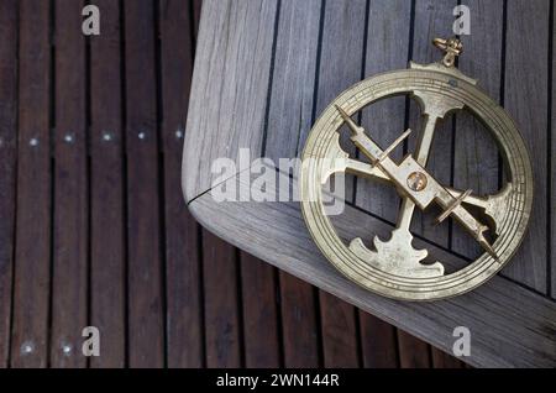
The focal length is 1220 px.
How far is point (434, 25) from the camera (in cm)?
112.3
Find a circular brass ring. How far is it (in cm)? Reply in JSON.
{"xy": [330, 148], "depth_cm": 104.3}
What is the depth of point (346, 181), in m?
1.07
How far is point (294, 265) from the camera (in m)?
1.05
